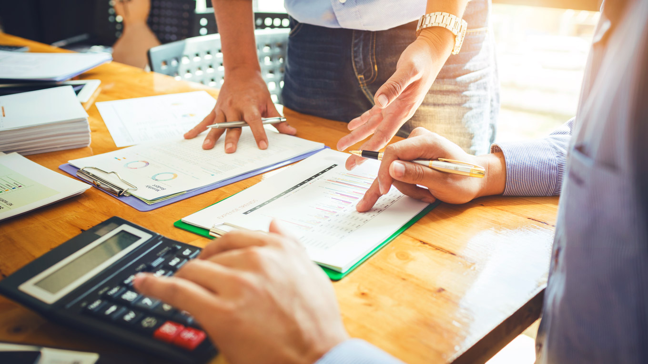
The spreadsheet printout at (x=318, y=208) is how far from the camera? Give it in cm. ~53.8 centimeters
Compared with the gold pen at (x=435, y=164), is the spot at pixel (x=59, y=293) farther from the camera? Nope
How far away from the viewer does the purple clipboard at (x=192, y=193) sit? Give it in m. ~0.582 meters
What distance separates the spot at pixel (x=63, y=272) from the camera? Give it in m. ~0.412 meters
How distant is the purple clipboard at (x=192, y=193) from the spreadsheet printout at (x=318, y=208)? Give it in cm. ~15.1 centimeters
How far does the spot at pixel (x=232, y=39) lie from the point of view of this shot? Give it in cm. ~85.8 centimeters
